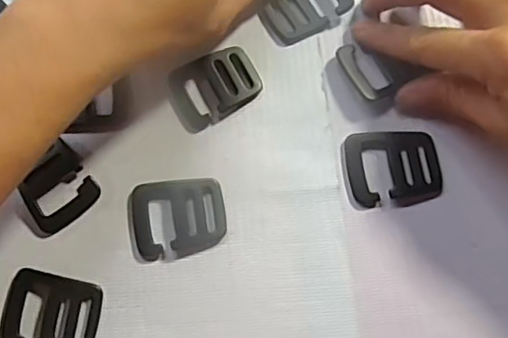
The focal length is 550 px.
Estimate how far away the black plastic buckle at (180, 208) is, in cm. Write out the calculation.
Endpoints: (128, 220), (226, 220)
True size: about 4.6 cm
Apparent size = 226 - 128 = 98 px
Distance = focal length * true size / apparent size = 550 * 4.6 / 98 = 25.8 cm
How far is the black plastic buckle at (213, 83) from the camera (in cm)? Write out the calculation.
Endpoints: (173, 110), (255, 67)
True size: about 4.6 cm
Apparent size = sqrt((255 - 173)^2 + (110 - 67)^2) = 93 px
Distance = focal length * true size / apparent size = 550 * 4.6 / 93 = 27.2 cm
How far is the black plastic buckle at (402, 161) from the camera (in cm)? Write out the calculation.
Endpoints: (344, 170), (441, 171)
True size: about 4.6 cm
Apparent size = sqrt((441 - 344)^2 + (171 - 170)^2) = 97 px
Distance = focal length * true size / apparent size = 550 * 4.6 / 97 = 26.1 cm
